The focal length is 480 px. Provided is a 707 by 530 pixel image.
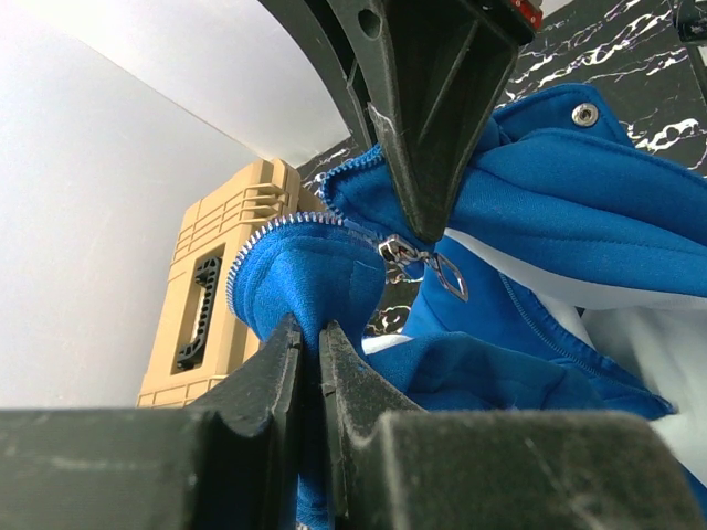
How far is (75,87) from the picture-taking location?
77.9 centimetres

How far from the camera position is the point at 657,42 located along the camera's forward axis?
0.56m

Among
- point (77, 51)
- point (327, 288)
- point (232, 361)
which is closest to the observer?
point (327, 288)

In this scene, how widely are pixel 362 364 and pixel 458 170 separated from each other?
108 millimetres

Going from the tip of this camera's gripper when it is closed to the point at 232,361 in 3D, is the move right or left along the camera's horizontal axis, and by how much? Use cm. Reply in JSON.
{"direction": "left", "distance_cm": 12.2}

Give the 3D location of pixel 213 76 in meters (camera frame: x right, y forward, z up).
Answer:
(-0.255, 0.853, 0.343)

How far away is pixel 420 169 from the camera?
0.18 meters

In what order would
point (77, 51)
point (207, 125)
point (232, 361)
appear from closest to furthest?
point (232, 361) → point (77, 51) → point (207, 125)

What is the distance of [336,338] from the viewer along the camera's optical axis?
121mm

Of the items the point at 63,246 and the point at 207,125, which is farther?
the point at 207,125

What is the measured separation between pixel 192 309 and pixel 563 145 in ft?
1.78

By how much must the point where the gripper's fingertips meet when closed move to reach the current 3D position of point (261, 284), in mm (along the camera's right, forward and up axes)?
(-16, 0, 13)

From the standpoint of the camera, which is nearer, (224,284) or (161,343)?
(224,284)

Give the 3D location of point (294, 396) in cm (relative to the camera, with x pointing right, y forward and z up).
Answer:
(-1.2, 9.1, -2.6)

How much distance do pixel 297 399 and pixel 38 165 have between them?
79.4 centimetres

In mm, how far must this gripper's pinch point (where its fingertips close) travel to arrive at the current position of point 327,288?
15

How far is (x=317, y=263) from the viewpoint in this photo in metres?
0.14

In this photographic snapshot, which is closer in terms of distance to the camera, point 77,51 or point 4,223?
point 4,223

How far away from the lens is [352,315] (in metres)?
0.15

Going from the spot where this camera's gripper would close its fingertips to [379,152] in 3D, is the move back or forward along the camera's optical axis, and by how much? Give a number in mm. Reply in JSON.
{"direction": "forward", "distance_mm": 31}

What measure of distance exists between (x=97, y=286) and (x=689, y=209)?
29.68 inches

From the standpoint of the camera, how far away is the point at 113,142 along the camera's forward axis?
2.638 feet

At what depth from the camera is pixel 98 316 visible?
71.4 cm

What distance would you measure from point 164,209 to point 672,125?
29.54 inches

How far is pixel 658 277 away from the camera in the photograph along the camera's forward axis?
0.19 meters

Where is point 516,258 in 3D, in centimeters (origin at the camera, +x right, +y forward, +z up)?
(6.6, 20.1, 0.2)

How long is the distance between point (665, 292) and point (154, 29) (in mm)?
839
